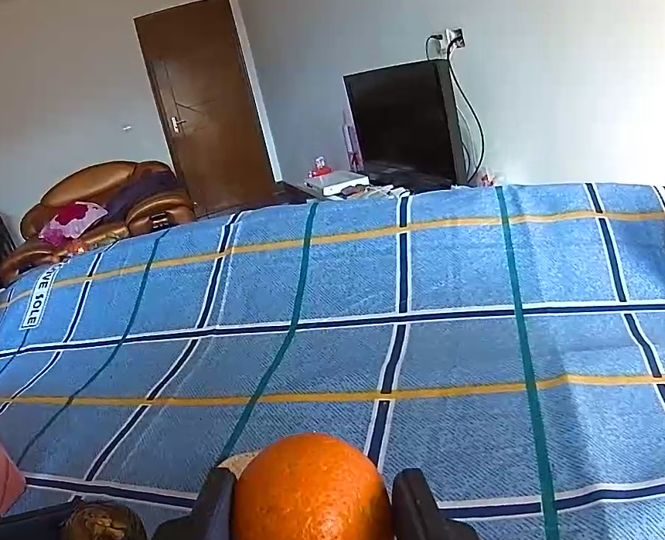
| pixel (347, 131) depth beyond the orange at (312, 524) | 228.6 centimeters |
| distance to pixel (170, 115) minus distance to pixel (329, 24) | 160.8 centimeters |
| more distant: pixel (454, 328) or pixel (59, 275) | pixel (59, 275) |
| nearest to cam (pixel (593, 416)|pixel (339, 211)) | pixel (593, 416) |
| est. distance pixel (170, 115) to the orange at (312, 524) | 447.7 centimeters |
